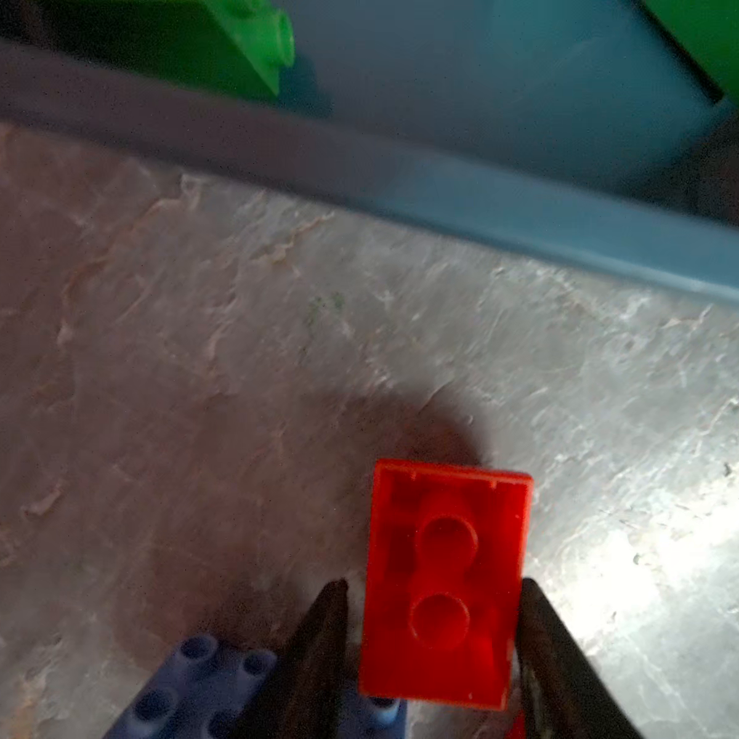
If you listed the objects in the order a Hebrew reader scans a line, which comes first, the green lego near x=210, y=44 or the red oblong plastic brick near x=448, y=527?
the red oblong plastic brick

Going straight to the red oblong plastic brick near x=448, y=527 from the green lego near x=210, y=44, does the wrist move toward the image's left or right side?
right

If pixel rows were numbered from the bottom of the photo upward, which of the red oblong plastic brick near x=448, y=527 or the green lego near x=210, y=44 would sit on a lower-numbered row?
the red oblong plastic brick

